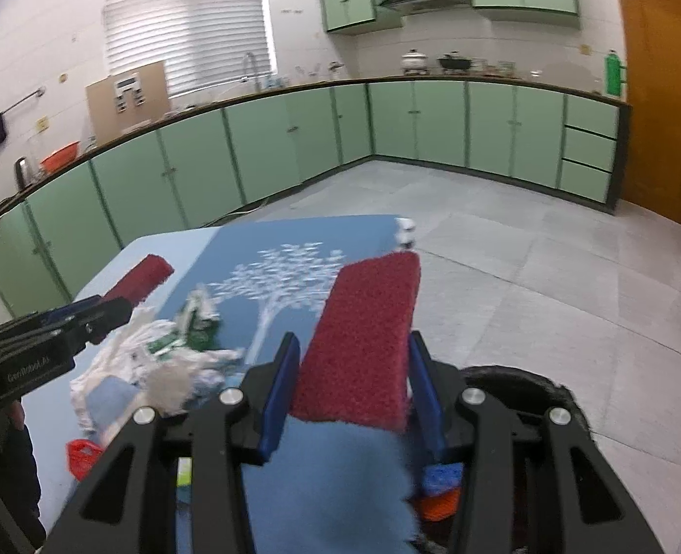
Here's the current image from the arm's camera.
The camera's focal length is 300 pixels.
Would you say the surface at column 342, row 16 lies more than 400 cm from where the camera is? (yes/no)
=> no
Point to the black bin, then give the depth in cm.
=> column 523, row 387, 41 cm
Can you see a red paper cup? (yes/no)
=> no
